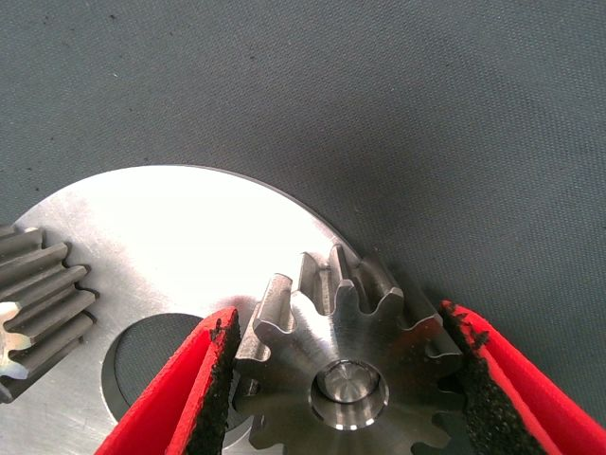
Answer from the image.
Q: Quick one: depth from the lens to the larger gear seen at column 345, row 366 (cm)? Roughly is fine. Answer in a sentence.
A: I'd say 8 centimeters.
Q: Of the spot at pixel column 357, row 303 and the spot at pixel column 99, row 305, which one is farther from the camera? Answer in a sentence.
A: My answer is the spot at pixel column 99, row 305.
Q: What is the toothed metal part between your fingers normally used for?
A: It is a gear, used to pass turning motion from one machine part to another.
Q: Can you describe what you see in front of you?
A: I see a metal gear between two red and black gripper fingers, above a flat, round silver plate with a hole in it. Another toothed metal part is partly visible at the left edge. Everything is over a dark grey surface.
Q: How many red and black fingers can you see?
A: Two fingers.
